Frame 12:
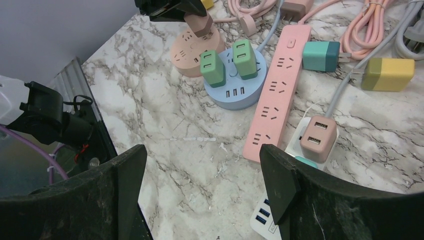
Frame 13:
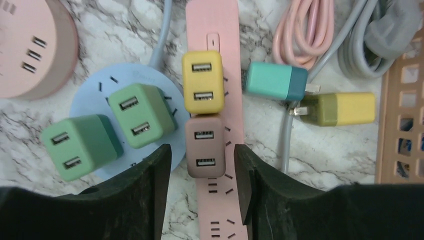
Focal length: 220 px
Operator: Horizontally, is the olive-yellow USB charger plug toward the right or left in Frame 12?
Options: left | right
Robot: right
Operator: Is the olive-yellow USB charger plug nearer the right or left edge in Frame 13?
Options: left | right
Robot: right
